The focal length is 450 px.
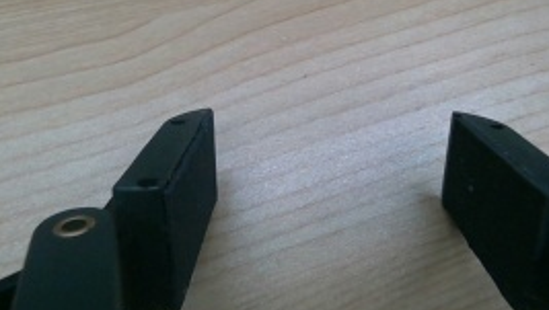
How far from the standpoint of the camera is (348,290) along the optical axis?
104 millimetres

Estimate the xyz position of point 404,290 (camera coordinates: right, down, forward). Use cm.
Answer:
(3.0, 3.1, 10.3)

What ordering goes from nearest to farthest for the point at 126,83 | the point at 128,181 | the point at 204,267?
the point at 128,181 < the point at 204,267 < the point at 126,83

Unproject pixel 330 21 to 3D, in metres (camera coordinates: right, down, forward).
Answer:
(0.017, -0.042, 0.136)

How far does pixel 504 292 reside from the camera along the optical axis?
0.08 metres

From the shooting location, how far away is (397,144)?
0.12 meters

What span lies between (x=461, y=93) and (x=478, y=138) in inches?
1.89

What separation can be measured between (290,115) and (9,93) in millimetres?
80

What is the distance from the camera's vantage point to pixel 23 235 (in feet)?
0.36

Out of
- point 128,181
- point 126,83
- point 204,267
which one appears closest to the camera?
point 128,181

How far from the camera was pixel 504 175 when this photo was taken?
2.92 inches

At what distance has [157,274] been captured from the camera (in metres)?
0.07

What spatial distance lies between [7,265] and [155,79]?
0.06m

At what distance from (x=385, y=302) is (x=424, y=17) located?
0.283ft

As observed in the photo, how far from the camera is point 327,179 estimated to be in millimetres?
115

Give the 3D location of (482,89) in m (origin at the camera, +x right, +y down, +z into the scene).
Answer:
(0.060, -0.019, 0.125)

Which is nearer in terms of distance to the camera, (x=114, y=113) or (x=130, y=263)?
(x=130, y=263)

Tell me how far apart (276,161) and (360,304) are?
0.04 meters

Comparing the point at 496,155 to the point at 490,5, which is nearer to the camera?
the point at 496,155

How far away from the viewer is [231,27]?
135 millimetres

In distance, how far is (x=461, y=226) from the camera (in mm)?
101

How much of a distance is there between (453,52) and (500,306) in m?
0.07

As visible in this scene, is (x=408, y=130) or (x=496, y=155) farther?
(x=408, y=130)
